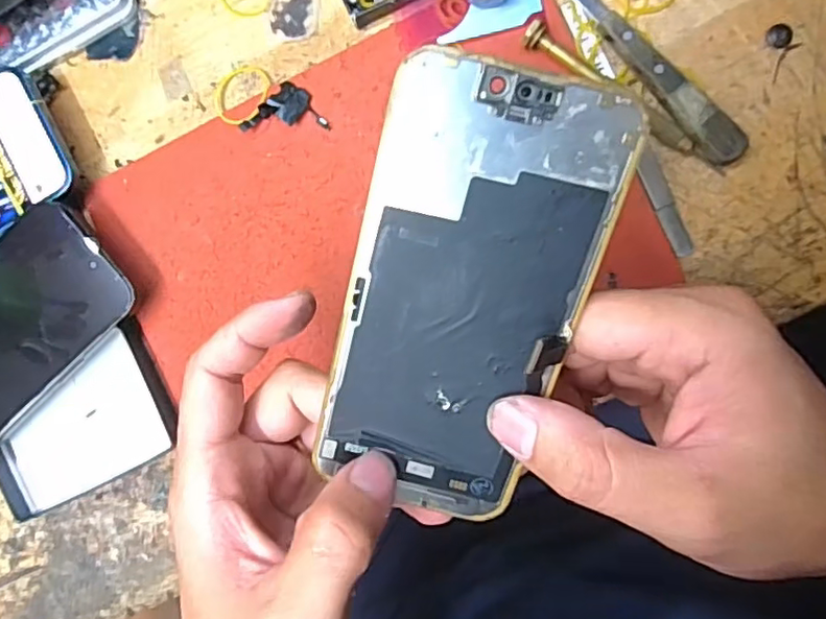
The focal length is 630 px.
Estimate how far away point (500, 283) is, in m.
0.19
